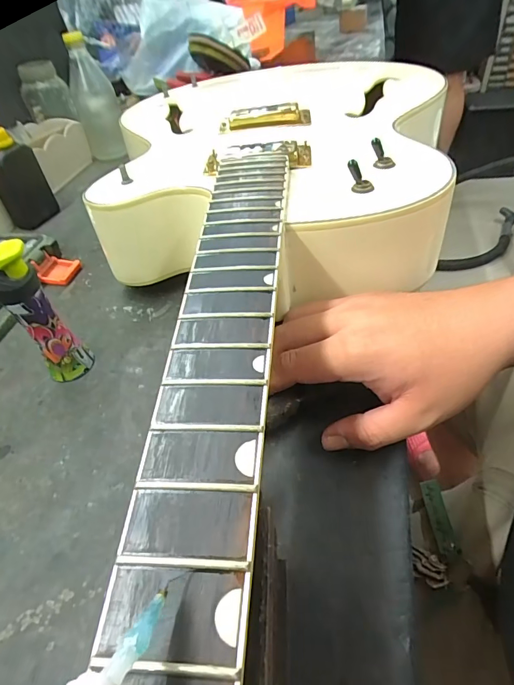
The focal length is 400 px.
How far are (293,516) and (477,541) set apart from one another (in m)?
0.242

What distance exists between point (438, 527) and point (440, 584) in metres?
0.057

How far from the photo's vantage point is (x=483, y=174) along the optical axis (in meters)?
1.774

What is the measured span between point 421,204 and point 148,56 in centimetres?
75.4

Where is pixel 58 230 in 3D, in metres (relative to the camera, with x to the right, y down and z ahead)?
(-0.260, -0.146, 0.530)

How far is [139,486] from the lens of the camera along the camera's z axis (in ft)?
0.511

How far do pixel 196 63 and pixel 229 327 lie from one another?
2.695ft

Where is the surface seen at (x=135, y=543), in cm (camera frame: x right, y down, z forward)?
(-4.3, 7.1, 14.3)

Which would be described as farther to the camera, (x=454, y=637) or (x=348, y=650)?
(x=454, y=637)

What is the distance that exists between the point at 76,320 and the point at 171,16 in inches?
29.44

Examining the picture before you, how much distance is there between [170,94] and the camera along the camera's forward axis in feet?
1.914

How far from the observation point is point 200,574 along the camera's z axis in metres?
0.134

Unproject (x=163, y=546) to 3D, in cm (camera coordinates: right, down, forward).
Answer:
(-3.2, 7.1, 14.1)

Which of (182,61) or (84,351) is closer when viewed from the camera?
(84,351)

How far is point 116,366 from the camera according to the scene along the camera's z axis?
0.351 metres

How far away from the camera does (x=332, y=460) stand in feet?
0.888

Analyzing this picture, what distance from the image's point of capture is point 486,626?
1.106ft

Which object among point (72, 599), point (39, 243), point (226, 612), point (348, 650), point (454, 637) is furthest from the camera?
point (39, 243)

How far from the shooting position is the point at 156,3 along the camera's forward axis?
2.563 ft

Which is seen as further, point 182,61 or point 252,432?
point 182,61

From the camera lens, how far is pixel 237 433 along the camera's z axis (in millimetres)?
166

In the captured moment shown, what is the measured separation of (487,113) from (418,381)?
7.241 ft

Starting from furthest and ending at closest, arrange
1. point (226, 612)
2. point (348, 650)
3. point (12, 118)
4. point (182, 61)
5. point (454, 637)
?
point (182, 61) → point (12, 118) → point (454, 637) → point (348, 650) → point (226, 612)
